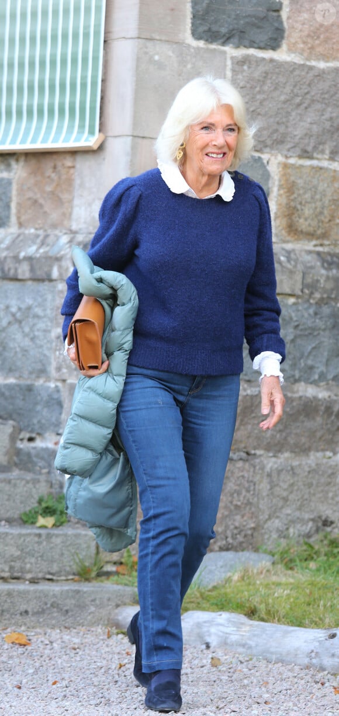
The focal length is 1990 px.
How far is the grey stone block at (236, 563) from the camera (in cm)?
912.5
